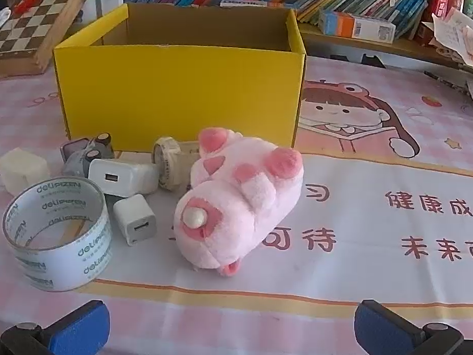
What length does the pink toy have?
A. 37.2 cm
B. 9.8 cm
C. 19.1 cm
B.
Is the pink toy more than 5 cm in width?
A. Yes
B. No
A.
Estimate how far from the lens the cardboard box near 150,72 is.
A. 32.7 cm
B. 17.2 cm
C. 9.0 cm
A.
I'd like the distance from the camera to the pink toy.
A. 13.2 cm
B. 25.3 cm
B.
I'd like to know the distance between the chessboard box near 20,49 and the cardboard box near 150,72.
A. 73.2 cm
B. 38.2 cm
B.
